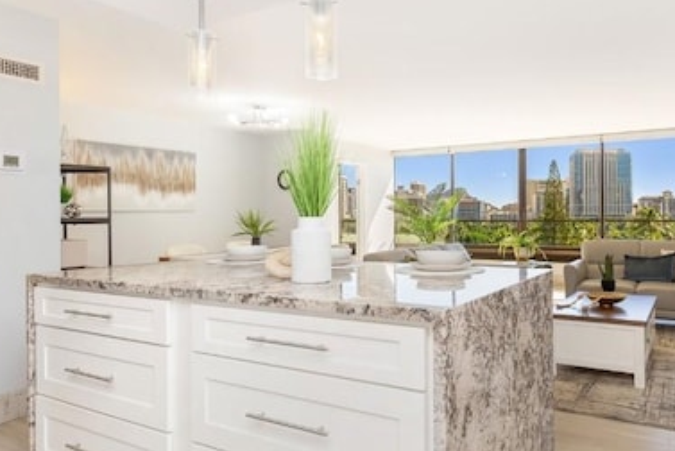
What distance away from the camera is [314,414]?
1.42 metres

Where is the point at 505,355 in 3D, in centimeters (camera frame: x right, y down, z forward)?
(52, 40, 155)

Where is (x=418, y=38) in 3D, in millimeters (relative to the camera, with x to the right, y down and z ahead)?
(619, -1410, 3844)

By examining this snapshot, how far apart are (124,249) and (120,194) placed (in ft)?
2.23

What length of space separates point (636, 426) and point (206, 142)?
6684 mm

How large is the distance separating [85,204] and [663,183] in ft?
26.1

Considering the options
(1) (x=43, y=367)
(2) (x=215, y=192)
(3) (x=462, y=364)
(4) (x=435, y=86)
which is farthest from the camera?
(2) (x=215, y=192)

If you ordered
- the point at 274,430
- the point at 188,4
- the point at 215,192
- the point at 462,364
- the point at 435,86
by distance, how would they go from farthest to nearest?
the point at 215,192 → the point at 435,86 → the point at 188,4 → the point at 274,430 → the point at 462,364

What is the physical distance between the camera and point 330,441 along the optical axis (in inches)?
54.9

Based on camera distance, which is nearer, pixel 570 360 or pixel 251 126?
pixel 570 360

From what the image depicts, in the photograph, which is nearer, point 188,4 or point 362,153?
point 188,4

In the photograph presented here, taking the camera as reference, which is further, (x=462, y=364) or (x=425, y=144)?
(x=425, y=144)

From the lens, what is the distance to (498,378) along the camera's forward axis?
1.49m

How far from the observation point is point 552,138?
822 centimetres

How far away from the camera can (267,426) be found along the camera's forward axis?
5.04 feet

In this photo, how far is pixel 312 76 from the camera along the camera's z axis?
6.99ft

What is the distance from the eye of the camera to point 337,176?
1796 mm

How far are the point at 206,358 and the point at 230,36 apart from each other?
291 cm

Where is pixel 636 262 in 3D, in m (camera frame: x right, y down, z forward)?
(3.15, 0.38, 5.12)

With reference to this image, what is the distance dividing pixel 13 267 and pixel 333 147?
8.05ft

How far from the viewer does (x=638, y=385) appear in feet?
10.4

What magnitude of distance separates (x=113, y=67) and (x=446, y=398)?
4398 millimetres

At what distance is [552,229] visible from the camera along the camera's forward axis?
28.3ft
